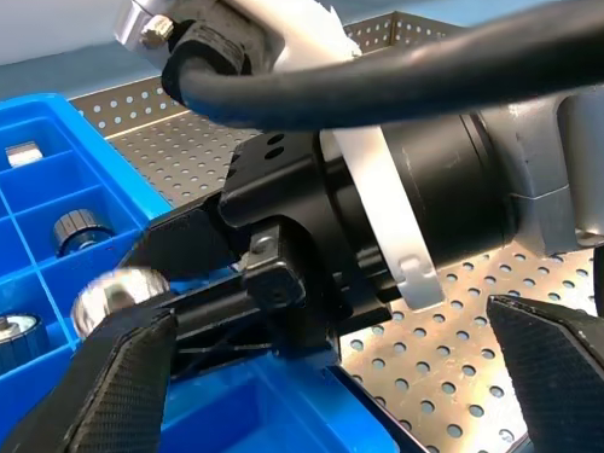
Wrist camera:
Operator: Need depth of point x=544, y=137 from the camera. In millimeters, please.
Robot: 104 mm
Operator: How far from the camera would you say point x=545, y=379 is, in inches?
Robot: 3.3 in
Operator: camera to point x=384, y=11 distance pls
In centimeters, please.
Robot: 63.8 cm
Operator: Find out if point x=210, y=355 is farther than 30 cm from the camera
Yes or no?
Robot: no
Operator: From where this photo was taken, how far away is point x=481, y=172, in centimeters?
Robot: 11.5 cm
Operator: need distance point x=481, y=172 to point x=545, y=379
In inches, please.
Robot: 2.0 in
